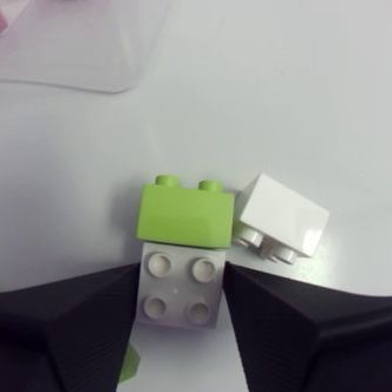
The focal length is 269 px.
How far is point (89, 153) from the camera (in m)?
0.124
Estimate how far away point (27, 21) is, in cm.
14.0
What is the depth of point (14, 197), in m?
0.119
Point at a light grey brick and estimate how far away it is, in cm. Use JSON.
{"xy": [179, 287], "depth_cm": 11.2}
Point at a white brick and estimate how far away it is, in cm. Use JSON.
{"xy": [282, 218], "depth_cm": 9.0}
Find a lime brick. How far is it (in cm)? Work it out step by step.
Pixel: (187, 212)
Opposite edges: (140, 206), (232, 218)
Span in the image = √((232 − 140)² + (218 − 206)²) = 93 px
Physical span ≈ 3.1 cm
Distance from the camera = focal length × physical span / span in the image = 269 × 3.1 / 93 = 9.0 cm
